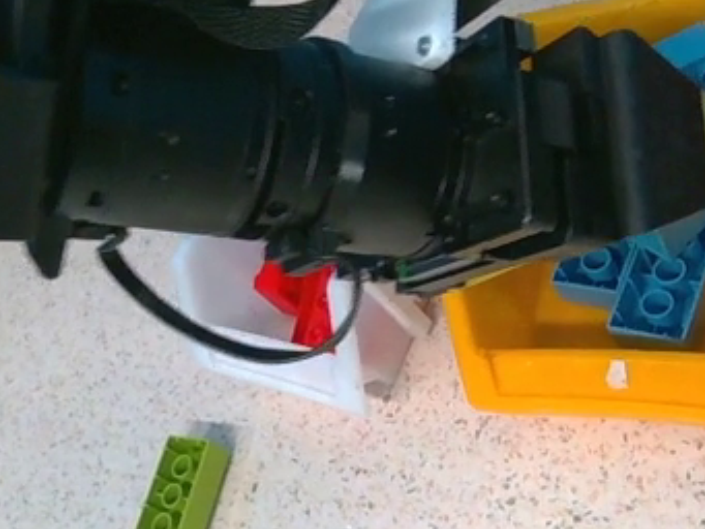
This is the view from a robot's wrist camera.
Q: How far is point (335, 366) from me, looking through this camera?
A: Judging by eye, point (335, 366) is 37.4 centimetres from the camera.
Q: Range to point (244, 147)?
A: Seen from the camera, point (244, 147) lies at a depth of 19.1 centimetres.
Q: Farther one, point (108, 182) or point (517, 319)?
A: From the camera's viewpoint, the farther of point (108, 182) and point (517, 319) is point (517, 319).
